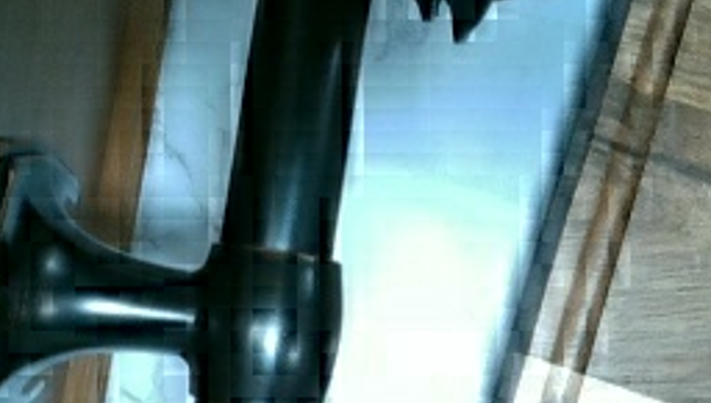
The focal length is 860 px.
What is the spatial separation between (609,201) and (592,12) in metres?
0.050

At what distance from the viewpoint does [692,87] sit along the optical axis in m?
0.232

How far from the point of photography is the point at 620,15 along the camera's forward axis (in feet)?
0.761

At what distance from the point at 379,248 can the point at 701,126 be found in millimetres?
89

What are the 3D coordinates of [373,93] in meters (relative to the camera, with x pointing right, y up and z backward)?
(0.005, 0.029, -0.229)

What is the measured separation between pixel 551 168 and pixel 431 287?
4.4 cm

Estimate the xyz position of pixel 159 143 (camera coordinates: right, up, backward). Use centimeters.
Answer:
(-5.2, 1.6, -22.6)

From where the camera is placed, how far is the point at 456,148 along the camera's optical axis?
229mm

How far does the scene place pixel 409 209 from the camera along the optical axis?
0.228 meters

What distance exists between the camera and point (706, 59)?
0.232 metres

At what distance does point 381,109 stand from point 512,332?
67 mm

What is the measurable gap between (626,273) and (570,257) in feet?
0.047

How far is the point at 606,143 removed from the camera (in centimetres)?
23.1

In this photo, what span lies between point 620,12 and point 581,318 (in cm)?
8.1

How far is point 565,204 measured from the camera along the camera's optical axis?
0.230 metres

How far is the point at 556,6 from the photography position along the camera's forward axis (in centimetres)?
23.2

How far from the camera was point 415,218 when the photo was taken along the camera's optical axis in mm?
228

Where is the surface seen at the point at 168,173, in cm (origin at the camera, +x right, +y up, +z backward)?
(-5.0, 0.7, -22.6)
